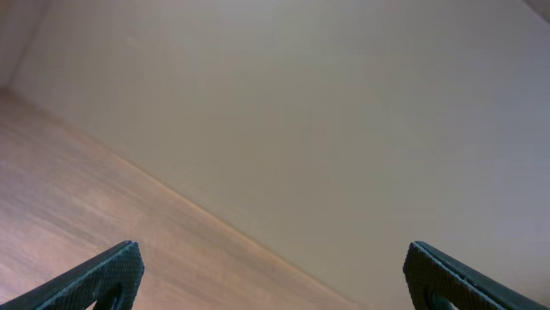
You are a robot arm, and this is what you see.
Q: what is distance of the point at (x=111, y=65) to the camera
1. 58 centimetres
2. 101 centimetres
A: 1
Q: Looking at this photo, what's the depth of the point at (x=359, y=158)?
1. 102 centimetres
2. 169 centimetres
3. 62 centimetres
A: 3
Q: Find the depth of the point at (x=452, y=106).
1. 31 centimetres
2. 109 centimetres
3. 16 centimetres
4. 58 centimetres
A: 4
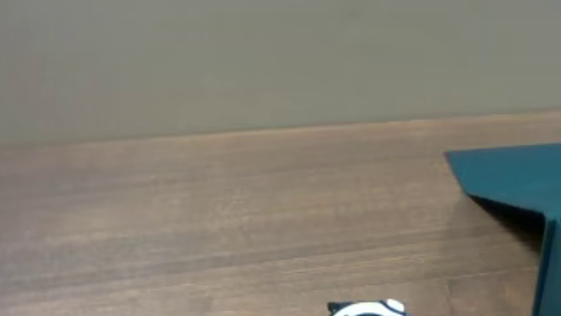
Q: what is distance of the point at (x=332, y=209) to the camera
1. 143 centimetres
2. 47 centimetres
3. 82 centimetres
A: 2
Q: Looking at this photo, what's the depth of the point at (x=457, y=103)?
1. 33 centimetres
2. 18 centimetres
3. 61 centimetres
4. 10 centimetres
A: 3
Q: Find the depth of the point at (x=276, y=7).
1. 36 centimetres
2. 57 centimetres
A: 2
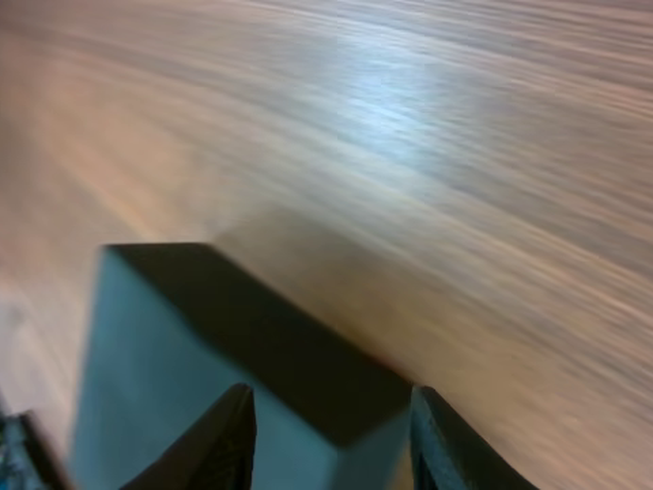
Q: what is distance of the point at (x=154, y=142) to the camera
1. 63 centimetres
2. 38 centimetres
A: 2
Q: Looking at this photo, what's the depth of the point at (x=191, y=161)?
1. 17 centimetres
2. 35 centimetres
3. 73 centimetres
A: 2
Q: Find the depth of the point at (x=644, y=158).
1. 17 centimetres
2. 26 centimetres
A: 1
